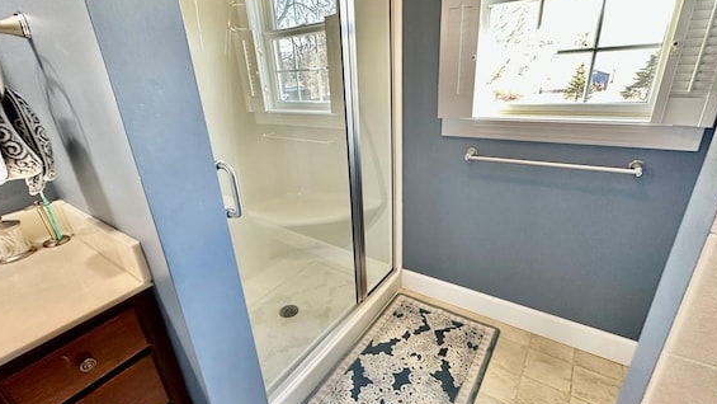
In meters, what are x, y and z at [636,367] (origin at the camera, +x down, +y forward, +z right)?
(0.34, 0.70, 0.58)

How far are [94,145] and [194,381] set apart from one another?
67 centimetres

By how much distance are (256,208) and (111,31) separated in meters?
1.67

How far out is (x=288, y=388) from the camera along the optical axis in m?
1.39

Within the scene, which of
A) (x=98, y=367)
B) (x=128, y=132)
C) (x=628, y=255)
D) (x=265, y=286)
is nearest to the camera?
(x=128, y=132)

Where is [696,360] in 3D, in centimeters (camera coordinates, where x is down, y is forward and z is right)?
(28, 59, 59)

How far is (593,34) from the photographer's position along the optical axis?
129 cm

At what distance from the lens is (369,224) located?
201 centimetres

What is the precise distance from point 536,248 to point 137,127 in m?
1.71

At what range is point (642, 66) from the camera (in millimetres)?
1242

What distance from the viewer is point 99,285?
0.79m

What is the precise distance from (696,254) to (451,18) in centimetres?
129

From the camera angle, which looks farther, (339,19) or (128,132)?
(339,19)

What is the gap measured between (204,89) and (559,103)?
179cm

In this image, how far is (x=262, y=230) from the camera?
86.0 inches

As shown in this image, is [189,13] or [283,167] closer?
[189,13]

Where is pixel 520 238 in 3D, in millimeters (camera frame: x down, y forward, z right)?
(183, 1665, 815)

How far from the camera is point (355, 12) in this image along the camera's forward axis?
1.64 metres

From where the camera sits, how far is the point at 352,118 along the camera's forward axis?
5.72 ft

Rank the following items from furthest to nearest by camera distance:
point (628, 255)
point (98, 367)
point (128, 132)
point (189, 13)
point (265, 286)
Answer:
point (265, 286)
point (189, 13)
point (628, 255)
point (98, 367)
point (128, 132)

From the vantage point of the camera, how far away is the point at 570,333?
1683 millimetres

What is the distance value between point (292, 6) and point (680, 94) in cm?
181

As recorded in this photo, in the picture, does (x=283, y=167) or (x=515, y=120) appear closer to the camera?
(x=515, y=120)
